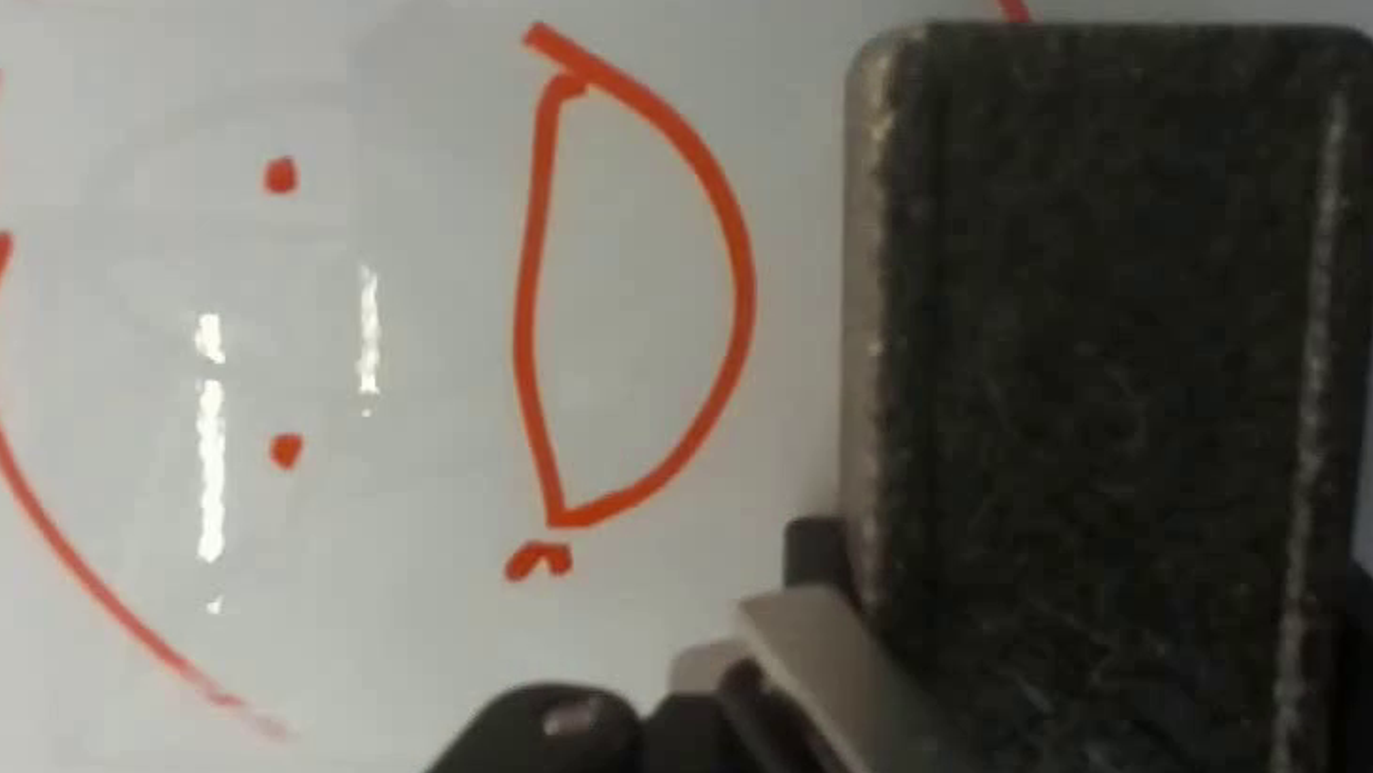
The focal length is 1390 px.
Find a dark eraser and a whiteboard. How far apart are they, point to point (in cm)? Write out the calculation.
Dark eraser: at (1116, 177), depth ≈ 12.7 cm
Whiteboard: at (224, 67), depth ≈ 14.9 cm
Offset in the image plane ≈ 9.2 cm
Depth offset = 14.9 − 12.7 = 2.2 cm
Straight-line distance = √(offset in the image plane² + depth offset²) = √(9.2² + 2.2²) = 9.5 cm
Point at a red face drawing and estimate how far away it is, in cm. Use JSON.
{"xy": [392, 266], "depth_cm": 15.5}
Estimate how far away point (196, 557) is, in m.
0.16
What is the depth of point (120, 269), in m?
0.15
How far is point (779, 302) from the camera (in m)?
0.16
